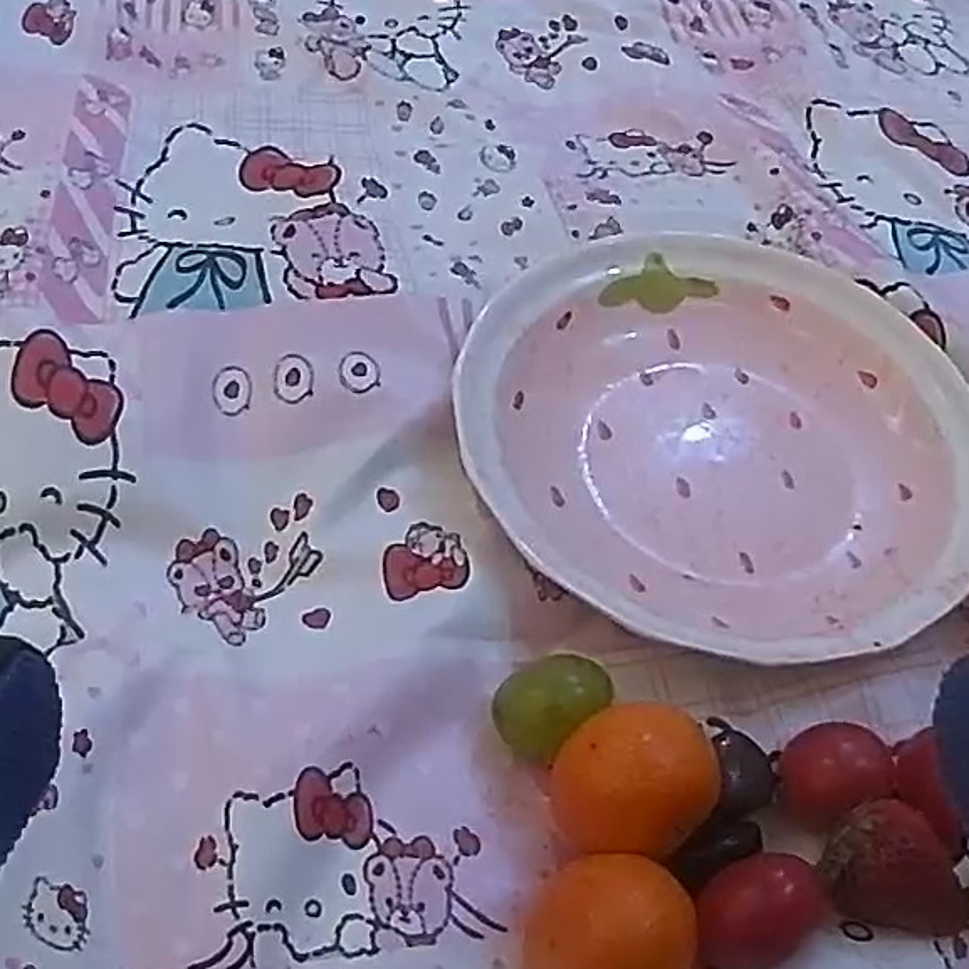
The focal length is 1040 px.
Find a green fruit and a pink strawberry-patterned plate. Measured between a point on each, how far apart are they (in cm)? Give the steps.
Green fruit: at (548, 697), depth ≈ 26.5 cm
Pink strawberry-patterned plate: at (706, 432), depth ≈ 37.6 cm
Difference across the image ≈ 8.9 cm
Depth difference = 37.6 − 26.5 = 11.1 cm
Straight-line distance = √(difference across the image² + depth difference²) = √(8.9² + 11.1²) = 14.2 cm
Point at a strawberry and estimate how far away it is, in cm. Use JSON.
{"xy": [884, 864], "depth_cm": 22.5}
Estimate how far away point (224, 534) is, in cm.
32.2
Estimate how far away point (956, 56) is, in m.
0.58
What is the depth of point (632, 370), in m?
0.40
